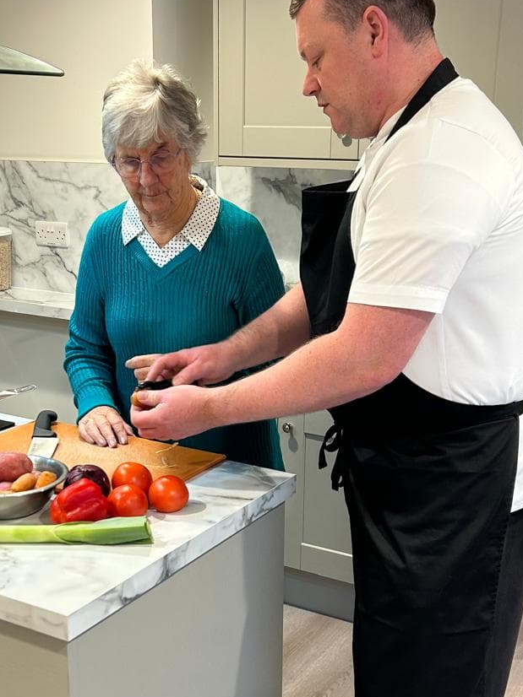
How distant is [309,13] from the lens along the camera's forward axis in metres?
1.62

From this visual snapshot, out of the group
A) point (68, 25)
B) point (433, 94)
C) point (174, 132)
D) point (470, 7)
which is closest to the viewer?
point (433, 94)

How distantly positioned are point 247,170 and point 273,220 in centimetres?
20

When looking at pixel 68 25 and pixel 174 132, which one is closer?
pixel 174 132

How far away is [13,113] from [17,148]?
0.41 feet

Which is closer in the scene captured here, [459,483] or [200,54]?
[459,483]

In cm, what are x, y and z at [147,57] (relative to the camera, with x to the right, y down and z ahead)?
(-38, -95, 347)

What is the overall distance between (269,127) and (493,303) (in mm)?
1799

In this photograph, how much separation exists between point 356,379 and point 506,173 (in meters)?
0.36

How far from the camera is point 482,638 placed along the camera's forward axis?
1.66 metres

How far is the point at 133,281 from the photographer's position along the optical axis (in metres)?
2.22

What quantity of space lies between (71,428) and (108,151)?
22.4 inches

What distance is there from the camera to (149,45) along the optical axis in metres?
3.46

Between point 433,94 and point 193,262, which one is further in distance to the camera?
point 193,262

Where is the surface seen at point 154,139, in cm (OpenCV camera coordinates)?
(-21, -41, 207)

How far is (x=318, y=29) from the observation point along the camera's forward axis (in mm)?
1611

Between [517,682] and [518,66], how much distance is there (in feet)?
5.53

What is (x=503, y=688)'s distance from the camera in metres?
1.81

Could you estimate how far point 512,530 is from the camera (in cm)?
174

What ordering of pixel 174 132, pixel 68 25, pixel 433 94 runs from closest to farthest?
pixel 433 94 → pixel 174 132 → pixel 68 25

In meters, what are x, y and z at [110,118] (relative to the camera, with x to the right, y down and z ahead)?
(-0.30, -0.45, 2.07)

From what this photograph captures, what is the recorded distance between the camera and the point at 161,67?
83.2 inches

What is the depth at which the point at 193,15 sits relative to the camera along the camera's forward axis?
11.9ft
